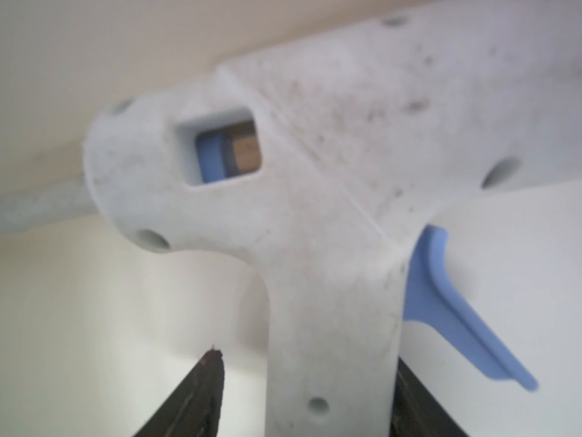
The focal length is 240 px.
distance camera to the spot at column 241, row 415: 11.0 centimetres
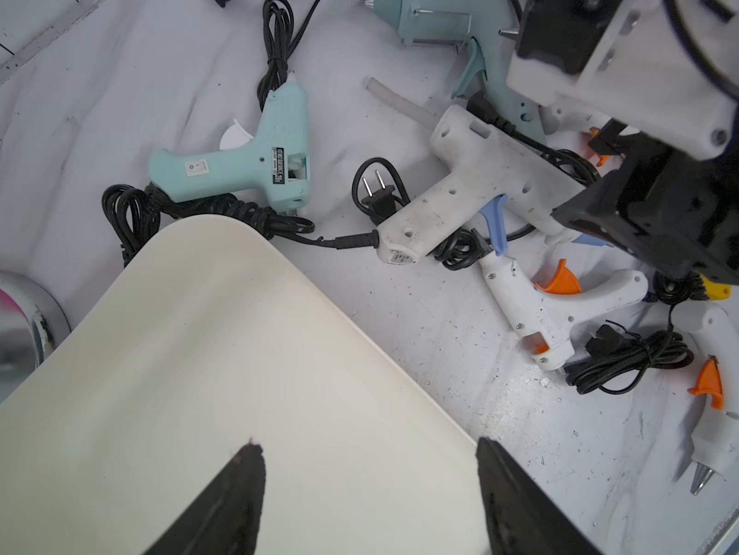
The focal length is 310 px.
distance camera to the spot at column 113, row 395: 23.9 centimetres
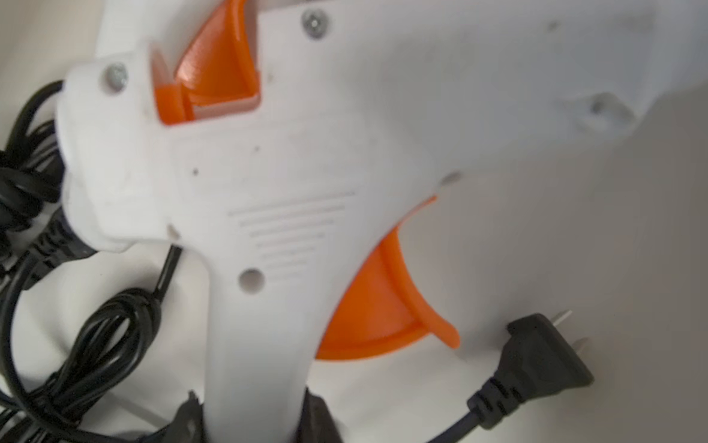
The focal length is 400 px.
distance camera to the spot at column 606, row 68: 8.1 centimetres
